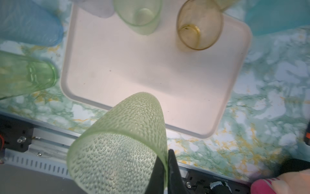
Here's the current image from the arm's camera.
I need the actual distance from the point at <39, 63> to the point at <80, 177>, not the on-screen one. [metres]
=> 0.250 metres
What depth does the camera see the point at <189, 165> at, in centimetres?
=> 30.2 centimetres
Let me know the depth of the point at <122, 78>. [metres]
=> 0.254 metres
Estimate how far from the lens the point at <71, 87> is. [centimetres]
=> 25.1 centimetres
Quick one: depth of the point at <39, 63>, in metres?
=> 0.215 metres
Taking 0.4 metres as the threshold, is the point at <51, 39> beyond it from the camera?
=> No
